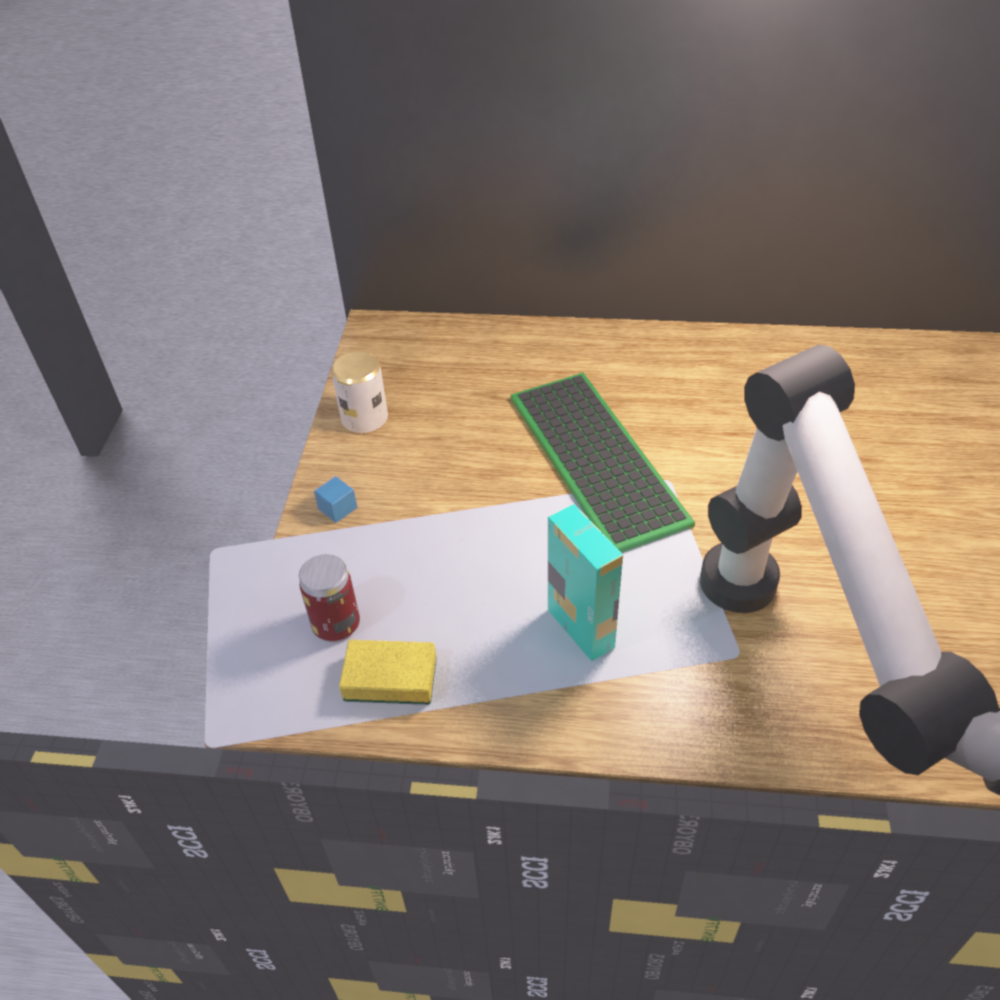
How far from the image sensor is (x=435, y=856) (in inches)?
27.74

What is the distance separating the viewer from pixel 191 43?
4044 millimetres

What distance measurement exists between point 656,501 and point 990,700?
24.76 inches

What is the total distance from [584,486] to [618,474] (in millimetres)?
55

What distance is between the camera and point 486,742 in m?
1.196

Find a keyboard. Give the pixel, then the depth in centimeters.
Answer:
(601, 463), 148.2 centimeters

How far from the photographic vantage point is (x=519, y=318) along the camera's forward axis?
5.753 feet

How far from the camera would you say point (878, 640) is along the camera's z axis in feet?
2.945

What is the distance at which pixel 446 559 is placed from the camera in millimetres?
1389

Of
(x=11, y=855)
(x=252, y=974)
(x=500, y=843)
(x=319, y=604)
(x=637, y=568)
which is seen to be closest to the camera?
(x=500, y=843)

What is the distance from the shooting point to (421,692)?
1.212m

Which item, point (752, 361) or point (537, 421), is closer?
point (537, 421)

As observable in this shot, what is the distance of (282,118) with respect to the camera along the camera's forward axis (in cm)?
358.1

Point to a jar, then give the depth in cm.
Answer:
(329,597), 123.4 cm

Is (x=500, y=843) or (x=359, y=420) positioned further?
(x=359, y=420)

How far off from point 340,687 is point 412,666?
3.57 inches

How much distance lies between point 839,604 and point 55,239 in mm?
2714

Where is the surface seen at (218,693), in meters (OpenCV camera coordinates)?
(-0.353, 0.243, 1.255)

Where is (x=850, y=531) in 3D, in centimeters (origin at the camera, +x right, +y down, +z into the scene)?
(33.2, 3.0, 94.7)
